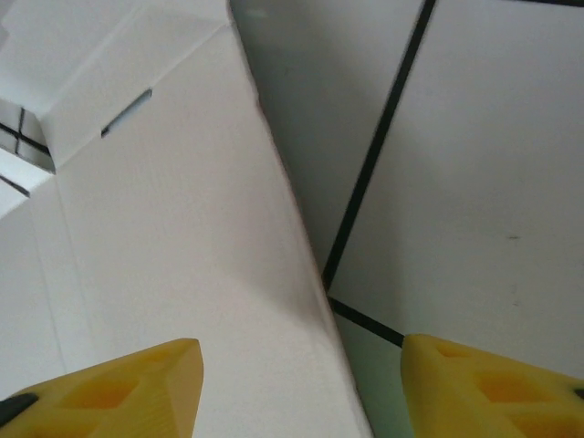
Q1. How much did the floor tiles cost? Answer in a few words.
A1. Can't tell from the photo.

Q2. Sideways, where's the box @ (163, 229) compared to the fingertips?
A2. Roughly 5.7 cm left.

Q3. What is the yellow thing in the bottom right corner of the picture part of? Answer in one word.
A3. Gripper

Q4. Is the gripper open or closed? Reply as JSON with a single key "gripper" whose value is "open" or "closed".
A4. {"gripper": "open"}

